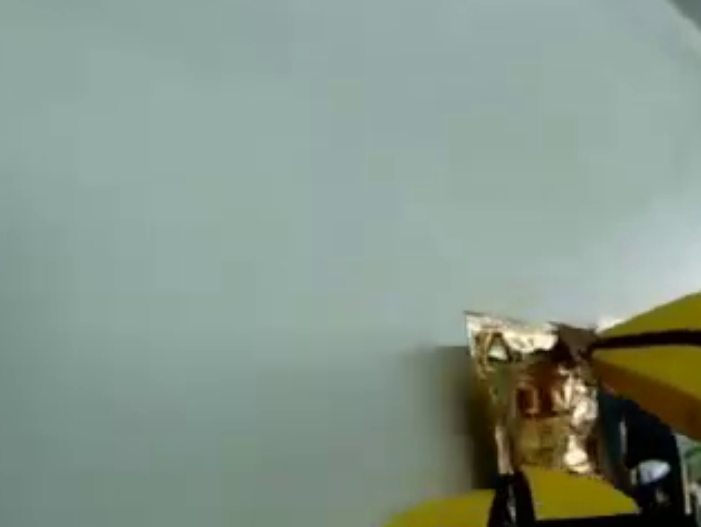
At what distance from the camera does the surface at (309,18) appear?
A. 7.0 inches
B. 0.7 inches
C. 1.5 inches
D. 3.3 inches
A.
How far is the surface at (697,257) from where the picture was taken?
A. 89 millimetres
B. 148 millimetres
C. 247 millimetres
C.
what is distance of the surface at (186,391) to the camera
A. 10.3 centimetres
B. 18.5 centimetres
A.
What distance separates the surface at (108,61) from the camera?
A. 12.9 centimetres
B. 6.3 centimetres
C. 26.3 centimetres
A.
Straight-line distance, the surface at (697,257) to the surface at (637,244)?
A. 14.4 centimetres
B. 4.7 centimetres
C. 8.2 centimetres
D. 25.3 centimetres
C.
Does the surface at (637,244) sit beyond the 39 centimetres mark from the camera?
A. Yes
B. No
B.
